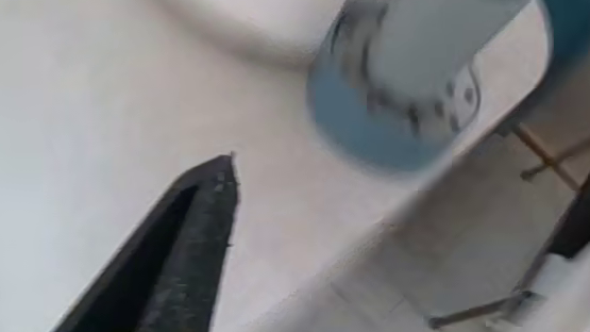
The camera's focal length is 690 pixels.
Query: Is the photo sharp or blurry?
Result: Mostly blurry.
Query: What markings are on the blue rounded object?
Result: It has dark, irregular markings on a pale patch.
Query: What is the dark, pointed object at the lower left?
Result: It looks like a finger of the gripper.
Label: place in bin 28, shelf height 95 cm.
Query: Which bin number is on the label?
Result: The label says bin 28.
Query: Along the camera's optical axis, how much farther is pixel [405, 306] than pixel [155, 68]? In cm, please.
Result: Approx. 79.0 centimetres.
Query: Does the gap between the lens and the spot at [449, 14] exceed 80 centimetres?
Result: No.
